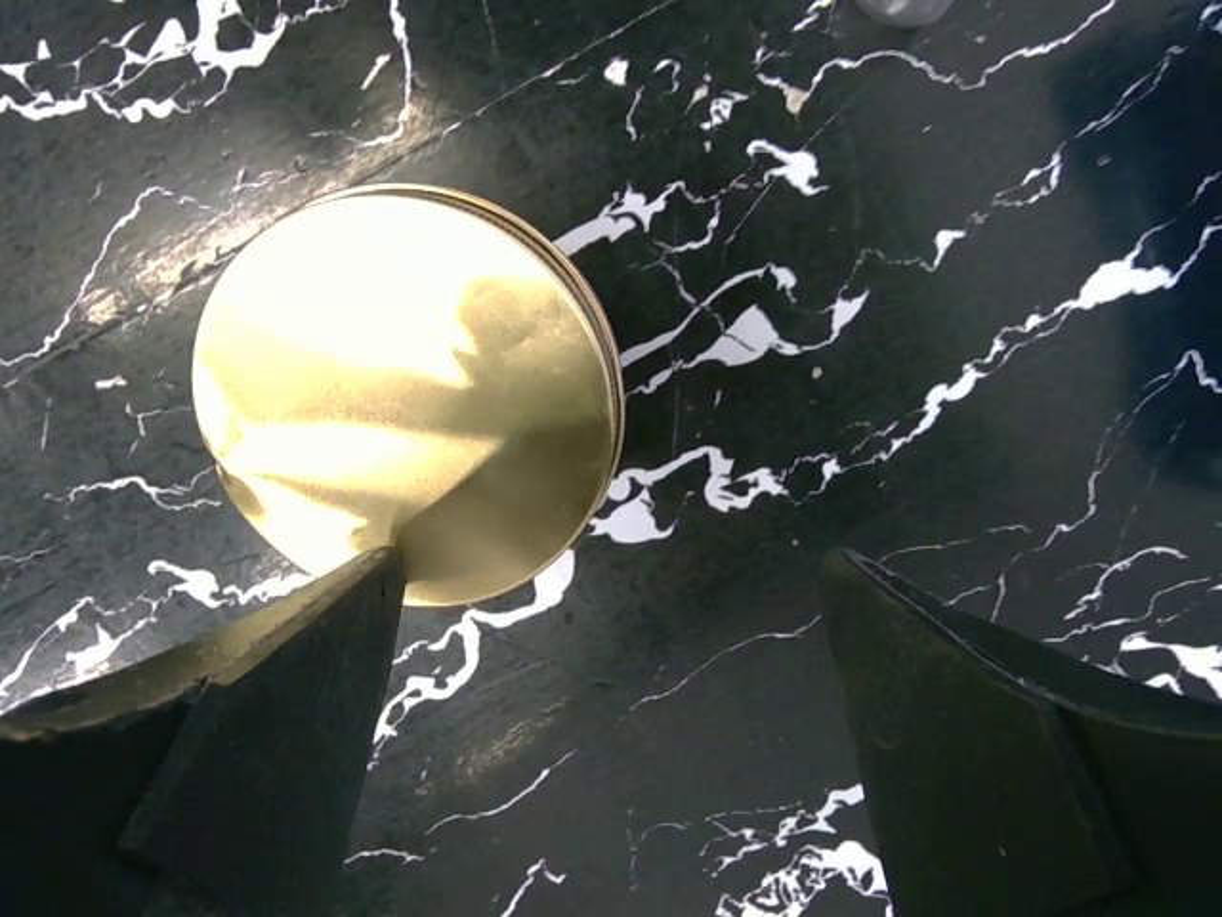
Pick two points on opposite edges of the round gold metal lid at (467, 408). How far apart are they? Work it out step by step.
Physical span ≈ 8.1 cm
Endpoints: (201, 324), (618, 457)
Span in the image = √((618 − 201)² + (457 − 324)²) = 438 px
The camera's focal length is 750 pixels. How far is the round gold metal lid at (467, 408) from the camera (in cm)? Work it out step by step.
Depth = focal length × physical span ÷ span in the image = 750 × 8.1 ÷ 438 = 13.9 cm
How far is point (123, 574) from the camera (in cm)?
21.9
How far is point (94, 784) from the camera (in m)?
0.063
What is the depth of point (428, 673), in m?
0.227
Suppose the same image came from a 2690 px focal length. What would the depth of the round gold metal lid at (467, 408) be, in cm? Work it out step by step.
Depth = focal length × physical span ÷ span in the image = 2690 × 8.1 ÷ 438 = 49.7 cm
